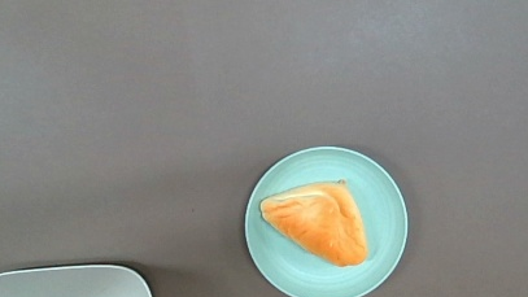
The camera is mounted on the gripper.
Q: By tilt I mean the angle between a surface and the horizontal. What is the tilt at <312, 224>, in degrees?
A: Approximately 6°.
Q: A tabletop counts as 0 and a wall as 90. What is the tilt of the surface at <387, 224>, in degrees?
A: Approximately 10°.
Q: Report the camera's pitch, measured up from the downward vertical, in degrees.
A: Approximately 9°.
